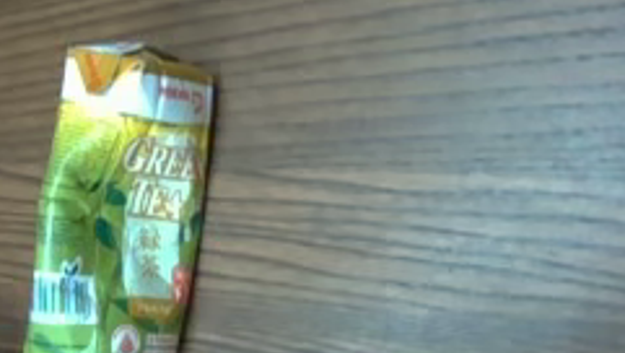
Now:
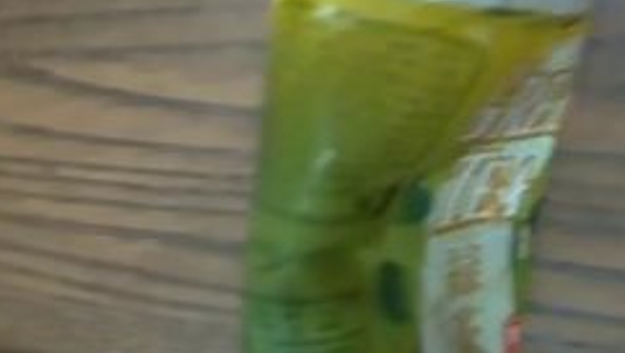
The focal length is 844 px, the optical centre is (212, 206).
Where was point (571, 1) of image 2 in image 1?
[164, 116]
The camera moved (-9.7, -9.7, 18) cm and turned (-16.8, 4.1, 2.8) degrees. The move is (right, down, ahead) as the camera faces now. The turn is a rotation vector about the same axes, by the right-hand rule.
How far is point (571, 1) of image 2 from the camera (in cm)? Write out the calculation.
Match in image 1: (164, 116)
Lens distortion: small
With the camera's turn undone = (164, 116) rotated by (16.8, -4.1, -2.8) degrees = (85, -148)
Parallax in x = 85 - 571 = -486 px
Pixels from centre = 85 - 212 = -127 px
Depth = (focal length · move right - pixels from centre · move ahead) / parallax = (844 · (-9.7) - (-127) · 18) / (-486) = (-8186.8 - (-2286)) / (-486) = -5900.8 / (-486) = 12.1 cm
